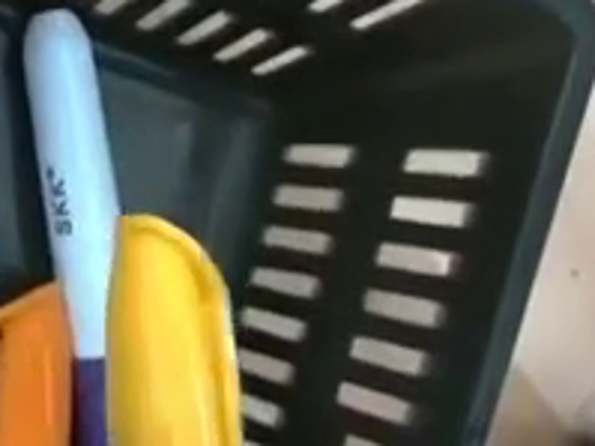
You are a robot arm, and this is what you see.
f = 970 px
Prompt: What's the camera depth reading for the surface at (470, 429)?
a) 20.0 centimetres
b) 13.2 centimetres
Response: b) 13.2 centimetres

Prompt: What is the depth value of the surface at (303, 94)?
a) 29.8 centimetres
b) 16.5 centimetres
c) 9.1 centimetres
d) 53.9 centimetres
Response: b) 16.5 centimetres

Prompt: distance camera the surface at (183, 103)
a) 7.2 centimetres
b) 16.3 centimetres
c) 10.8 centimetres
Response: b) 16.3 centimetres

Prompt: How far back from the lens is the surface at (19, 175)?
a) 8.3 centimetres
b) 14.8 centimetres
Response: b) 14.8 centimetres

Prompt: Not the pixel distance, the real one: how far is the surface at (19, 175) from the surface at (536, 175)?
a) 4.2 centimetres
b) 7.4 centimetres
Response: b) 7.4 centimetres

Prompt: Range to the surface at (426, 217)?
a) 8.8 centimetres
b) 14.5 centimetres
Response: b) 14.5 centimetres

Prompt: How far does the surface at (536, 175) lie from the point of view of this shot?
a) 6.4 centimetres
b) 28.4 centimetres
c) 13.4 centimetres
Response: c) 13.4 centimetres

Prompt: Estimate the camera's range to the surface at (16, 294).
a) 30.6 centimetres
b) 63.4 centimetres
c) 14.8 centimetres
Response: c) 14.8 centimetres

